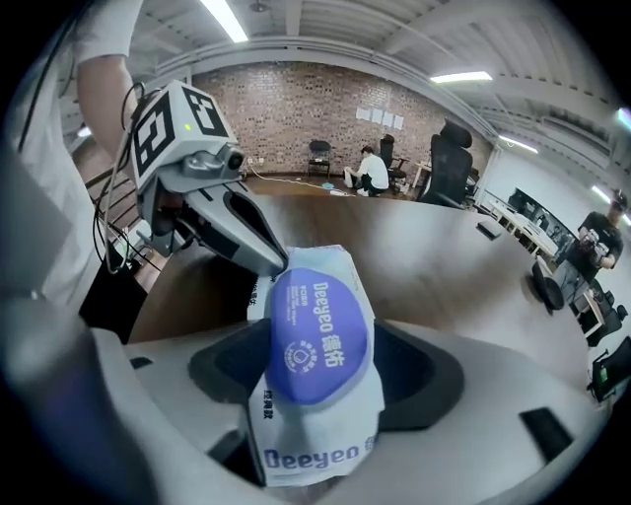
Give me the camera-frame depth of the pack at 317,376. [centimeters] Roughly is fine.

The pack at 317,376 sits about 7 centimeters away.

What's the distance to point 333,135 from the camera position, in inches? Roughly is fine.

Point 333,135 sits about 107 inches away.

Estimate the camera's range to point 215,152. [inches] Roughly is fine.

Depth: 4 inches.

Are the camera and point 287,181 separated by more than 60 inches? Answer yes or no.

yes

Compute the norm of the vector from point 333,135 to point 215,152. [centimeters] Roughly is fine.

Looks like 353 centimeters.

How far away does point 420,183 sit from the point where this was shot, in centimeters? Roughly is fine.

About 360 centimeters from the camera.

